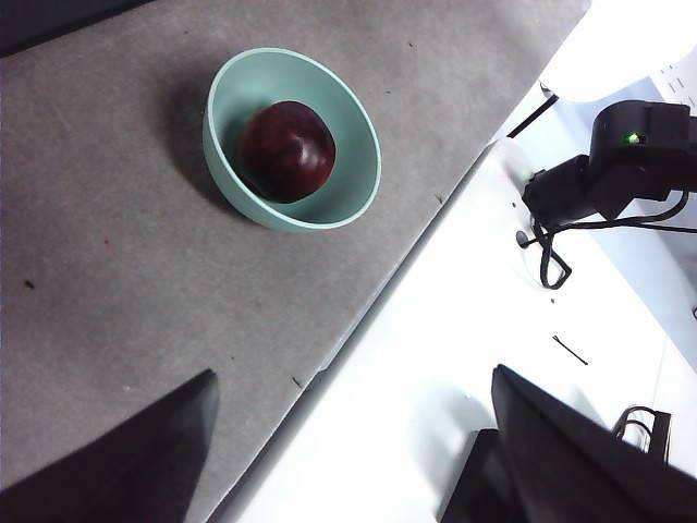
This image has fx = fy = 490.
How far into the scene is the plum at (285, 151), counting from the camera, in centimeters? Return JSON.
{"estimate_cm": 29.7}

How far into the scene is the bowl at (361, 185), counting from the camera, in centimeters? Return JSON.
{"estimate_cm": 33.3}

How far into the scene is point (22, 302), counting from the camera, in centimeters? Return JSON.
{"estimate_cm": 24.5}

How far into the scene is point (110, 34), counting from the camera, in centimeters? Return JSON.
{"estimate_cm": 30.9}

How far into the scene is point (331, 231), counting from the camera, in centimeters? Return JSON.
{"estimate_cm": 36.8}

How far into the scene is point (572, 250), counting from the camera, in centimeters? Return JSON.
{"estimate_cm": 55.2}

